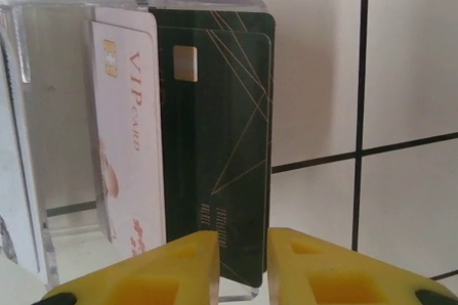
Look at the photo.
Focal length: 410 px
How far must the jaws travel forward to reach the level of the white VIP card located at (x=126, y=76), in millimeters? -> 41 mm
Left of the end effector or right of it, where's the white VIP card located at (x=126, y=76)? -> Left
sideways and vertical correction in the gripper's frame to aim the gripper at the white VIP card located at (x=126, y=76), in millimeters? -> Left 34 mm / up 26 mm
